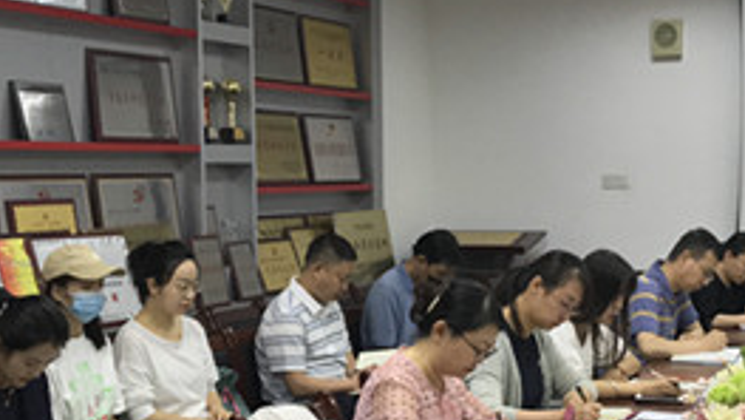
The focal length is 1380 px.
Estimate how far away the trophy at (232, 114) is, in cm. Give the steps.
Opposite edges: (233, 78), (233, 143)
Real span ~ 31.4 cm
Span in pixels = 143 - 78 = 65 px
Depth = focal length * real span / span in pixels = 1380 * 31.4 / 65 = 666.6 cm
